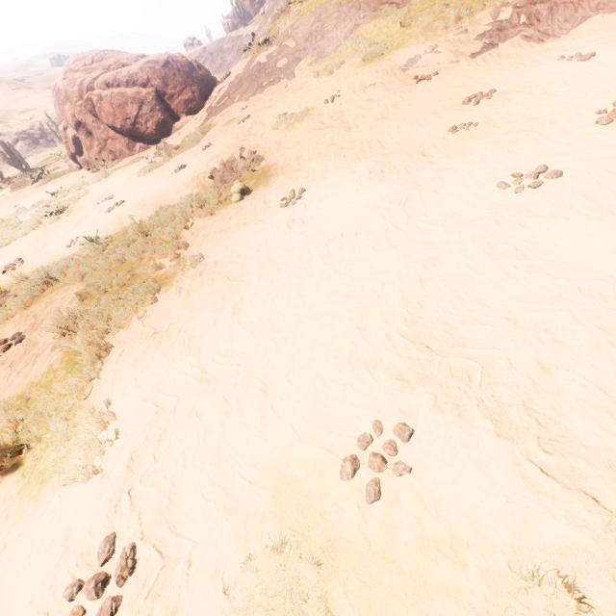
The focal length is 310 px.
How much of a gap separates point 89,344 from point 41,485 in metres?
2.05

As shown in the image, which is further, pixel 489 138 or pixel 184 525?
pixel 489 138

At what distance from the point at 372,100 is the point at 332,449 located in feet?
29.0

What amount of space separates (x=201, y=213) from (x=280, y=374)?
16.7 ft

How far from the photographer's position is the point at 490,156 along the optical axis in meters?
4.84

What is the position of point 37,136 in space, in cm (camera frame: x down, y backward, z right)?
(-2503, -4488, -3948)

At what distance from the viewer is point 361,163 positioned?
20.2ft

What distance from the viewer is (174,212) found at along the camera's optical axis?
24.0 ft

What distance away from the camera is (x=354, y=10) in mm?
11336

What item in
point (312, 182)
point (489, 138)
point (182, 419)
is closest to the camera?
point (182, 419)

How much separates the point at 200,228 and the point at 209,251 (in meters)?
1.26

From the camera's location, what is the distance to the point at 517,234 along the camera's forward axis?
3.46m

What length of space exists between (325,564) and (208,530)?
91cm

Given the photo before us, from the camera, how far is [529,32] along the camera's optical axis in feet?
26.8

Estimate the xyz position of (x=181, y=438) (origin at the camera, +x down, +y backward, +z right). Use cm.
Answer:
(123, -291, -120)

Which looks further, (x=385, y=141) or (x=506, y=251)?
(x=385, y=141)

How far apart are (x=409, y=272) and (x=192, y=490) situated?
120 inches

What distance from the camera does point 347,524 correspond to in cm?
204

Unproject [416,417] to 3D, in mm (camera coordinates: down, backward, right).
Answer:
(851, -2400, 844)

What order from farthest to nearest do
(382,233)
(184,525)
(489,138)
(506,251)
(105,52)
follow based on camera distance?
(105,52) → (489,138) → (382,233) → (506,251) → (184,525)

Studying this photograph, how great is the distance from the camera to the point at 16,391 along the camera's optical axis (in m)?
4.29

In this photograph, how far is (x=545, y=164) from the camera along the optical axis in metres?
4.28
